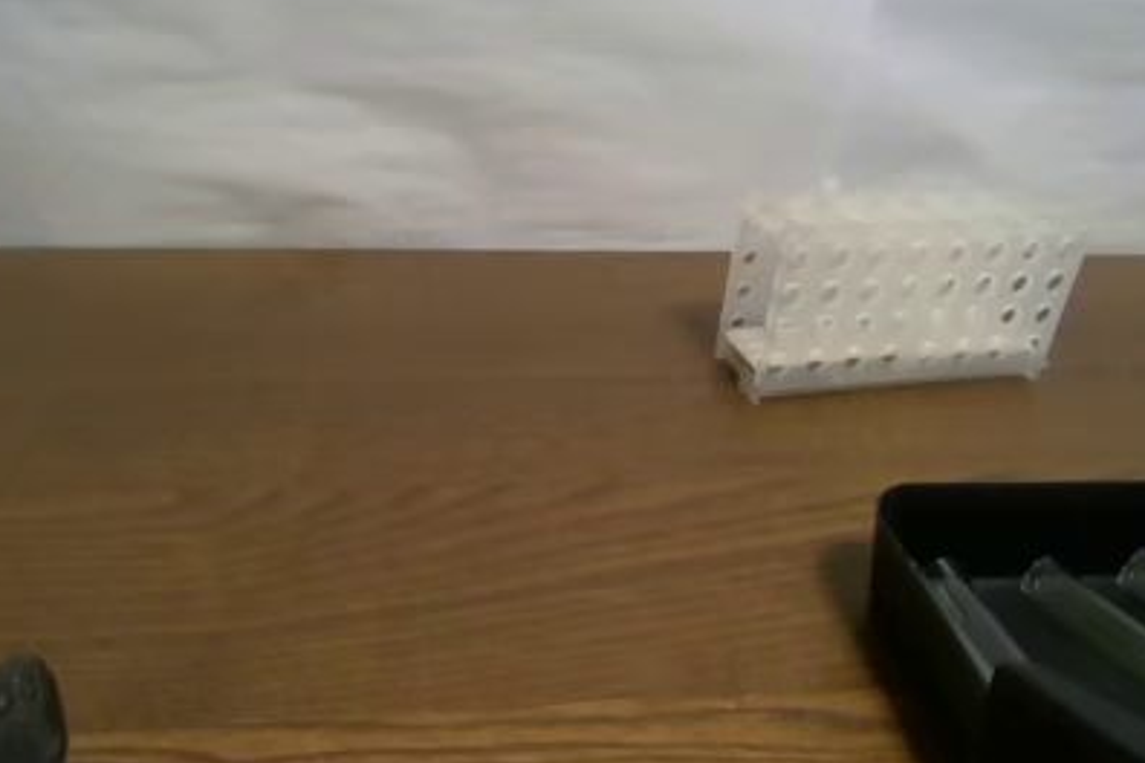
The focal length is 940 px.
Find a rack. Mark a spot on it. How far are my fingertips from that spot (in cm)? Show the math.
Where the fingertips would meet: pixel (516, 717), depth ≈ 9.7 cm
Rack: pixel (897, 293), depth ≈ 46.6 cm
Ahead = object depth - fingertip depth = 46.6 - 9.7 = 36.9 cm
Right of the fingertips ≈ 19.1 cm
Down from the fingertips ≈ -7.5 cm
Distance = √(ahead² + right² + down²) = √(36.9² + 19.1² + (-7.5)²) = 42.2 cm
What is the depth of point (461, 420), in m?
0.452
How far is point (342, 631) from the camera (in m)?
0.333
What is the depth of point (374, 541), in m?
0.374
